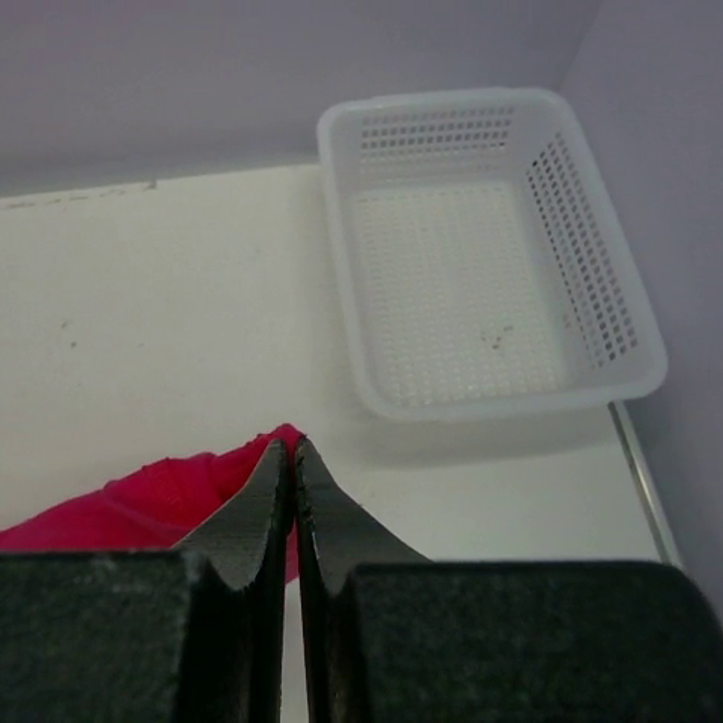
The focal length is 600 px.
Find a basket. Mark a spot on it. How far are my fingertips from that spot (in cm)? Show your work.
Where the fingertips would meet: pixel (292, 442), depth ≈ 14.9 cm
Basket: pixel (494, 300), depth ≈ 62.8 cm
Forward = object depth - fingertip depth = 62.8 - 14.9 = 47.9 cm
Right of the fingertips ≈ 21.0 cm
Down from the fingertips ≈ -9.3 cm
Distance = √(forward² + right² + down²) = √(47.9² + 21.0² + (-9.3)²) = 53.1 cm
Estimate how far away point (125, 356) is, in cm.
61.1
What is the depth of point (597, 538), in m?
0.535
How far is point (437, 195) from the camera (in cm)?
68.2
